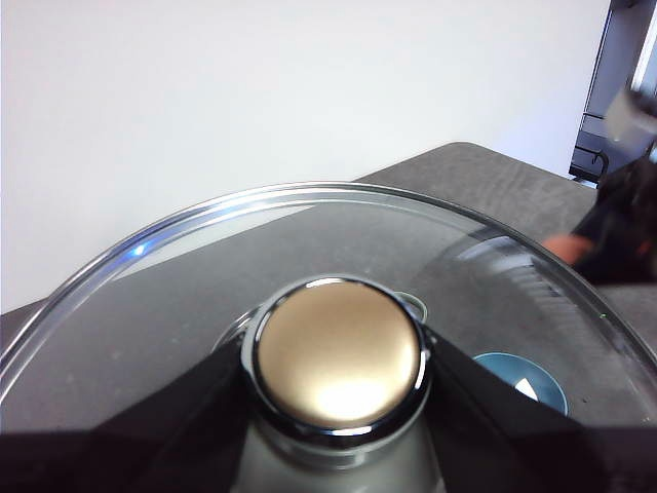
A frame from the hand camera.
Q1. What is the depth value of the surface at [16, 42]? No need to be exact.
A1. Roughly 62 cm.

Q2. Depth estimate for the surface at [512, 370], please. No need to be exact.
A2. Roughly 61 cm.

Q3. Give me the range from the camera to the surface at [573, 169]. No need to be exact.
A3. Roughly 199 cm.

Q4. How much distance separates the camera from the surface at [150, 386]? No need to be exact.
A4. Roughly 61 cm.

